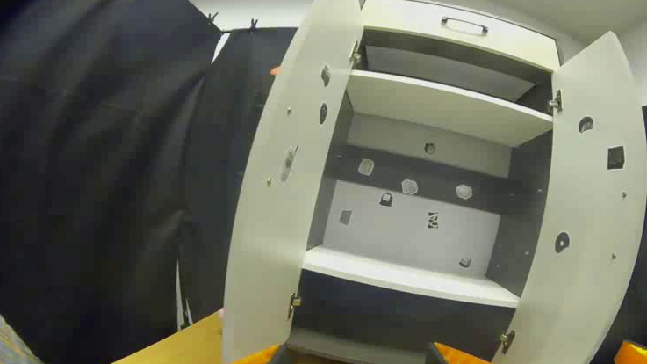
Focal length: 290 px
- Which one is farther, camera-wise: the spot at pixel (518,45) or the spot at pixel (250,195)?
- I think the spot at pixel (518,45).
